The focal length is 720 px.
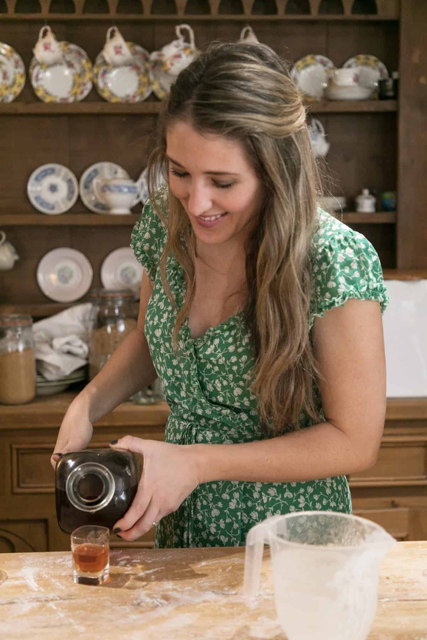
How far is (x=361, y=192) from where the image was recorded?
2.81m

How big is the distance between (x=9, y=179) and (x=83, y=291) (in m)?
0.52

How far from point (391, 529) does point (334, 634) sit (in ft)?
5.59

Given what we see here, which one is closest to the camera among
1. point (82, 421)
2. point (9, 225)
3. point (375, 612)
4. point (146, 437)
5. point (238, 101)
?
point (375, 612)

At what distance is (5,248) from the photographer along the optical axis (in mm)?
2711

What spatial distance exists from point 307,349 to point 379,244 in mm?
1835

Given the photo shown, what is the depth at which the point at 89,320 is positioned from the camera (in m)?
2.62

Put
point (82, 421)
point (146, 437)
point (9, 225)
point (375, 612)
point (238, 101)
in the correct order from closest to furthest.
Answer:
1. point (375, 612)
2. point (238, 101)
3. point (82, 421)
4. point (146, 437)
5. point (9, 225)

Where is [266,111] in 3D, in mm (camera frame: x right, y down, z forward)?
(77, -303, 1042)

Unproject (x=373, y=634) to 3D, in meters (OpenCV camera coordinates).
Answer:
(0.19, 0.37, 0.84)

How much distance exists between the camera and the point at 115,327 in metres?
2.50

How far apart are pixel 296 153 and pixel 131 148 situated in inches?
71.1

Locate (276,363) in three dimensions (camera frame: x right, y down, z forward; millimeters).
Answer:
(98, 67, 1110)

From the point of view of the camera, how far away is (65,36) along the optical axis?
8.97ft

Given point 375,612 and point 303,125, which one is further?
point 303,125

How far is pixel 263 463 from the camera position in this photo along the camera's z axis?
1.11m

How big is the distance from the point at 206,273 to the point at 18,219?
1559 mm

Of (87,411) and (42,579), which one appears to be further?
(87,411)

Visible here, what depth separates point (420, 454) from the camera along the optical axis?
7.73 feet

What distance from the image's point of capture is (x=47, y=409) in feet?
7.63

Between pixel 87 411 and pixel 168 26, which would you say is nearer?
pixel 87 411

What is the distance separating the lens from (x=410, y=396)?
95.1 inches

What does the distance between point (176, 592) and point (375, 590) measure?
0.30 meters
